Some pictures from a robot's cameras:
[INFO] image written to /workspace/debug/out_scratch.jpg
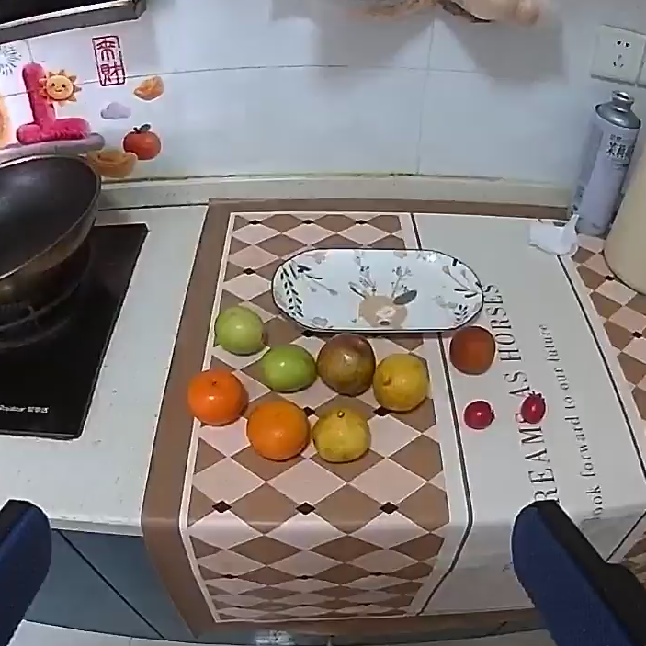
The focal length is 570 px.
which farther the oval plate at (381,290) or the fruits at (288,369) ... oval plate
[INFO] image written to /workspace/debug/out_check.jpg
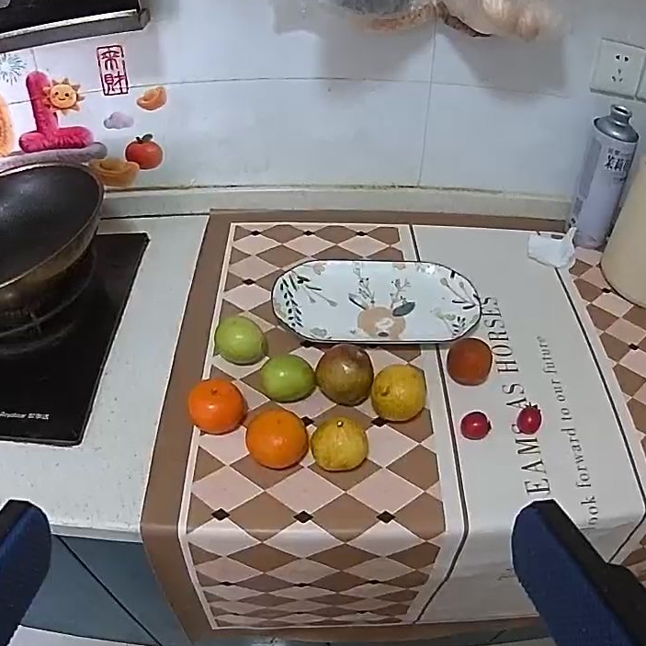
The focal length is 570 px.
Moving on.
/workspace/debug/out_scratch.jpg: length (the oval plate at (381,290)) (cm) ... 27.9
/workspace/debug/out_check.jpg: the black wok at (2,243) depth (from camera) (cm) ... 76.5
